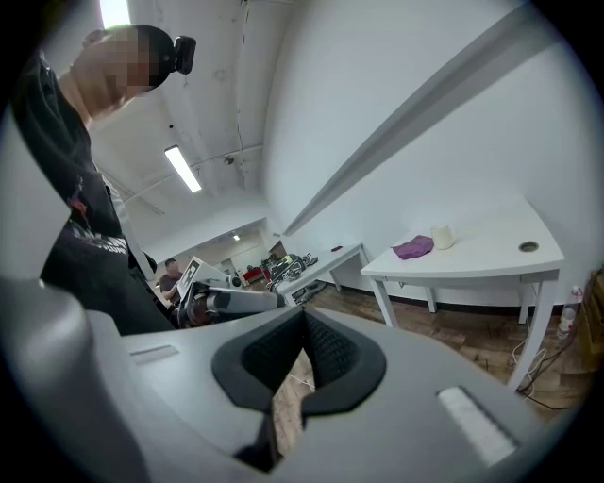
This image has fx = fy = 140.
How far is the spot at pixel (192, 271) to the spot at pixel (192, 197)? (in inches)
About 162.2 inches, straight-line.

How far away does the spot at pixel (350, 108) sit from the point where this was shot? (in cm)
Roughly 76.3 centimeters.

